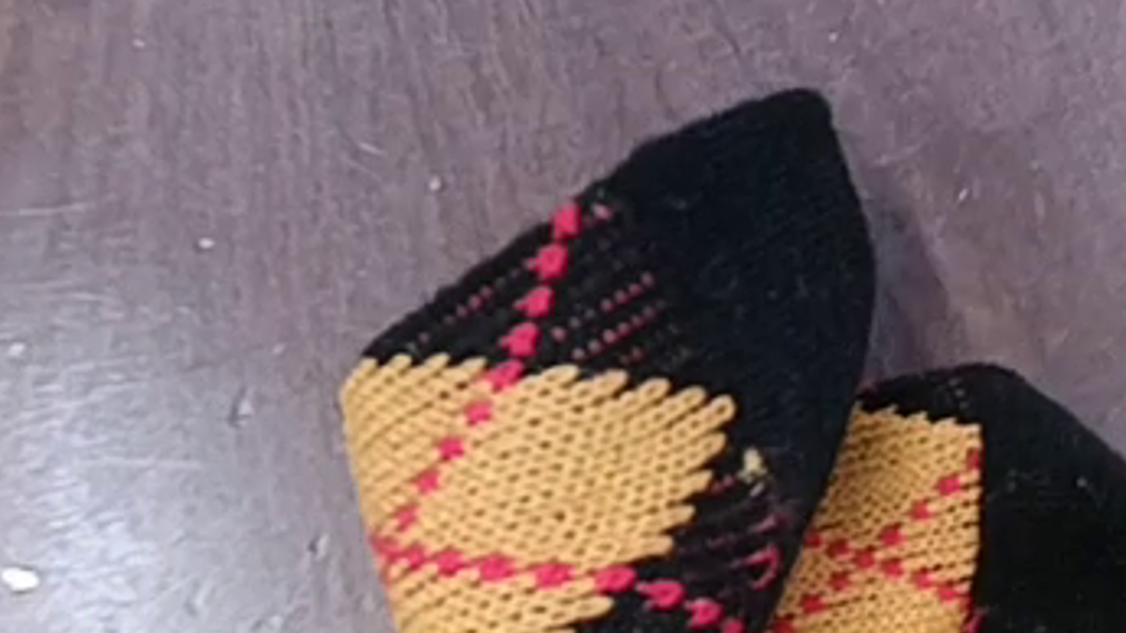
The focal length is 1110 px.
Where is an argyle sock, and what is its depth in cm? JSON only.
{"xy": [595, 435], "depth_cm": 8.0}
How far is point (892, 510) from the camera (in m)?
0.10
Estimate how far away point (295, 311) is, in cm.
13.8
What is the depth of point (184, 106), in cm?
15.8
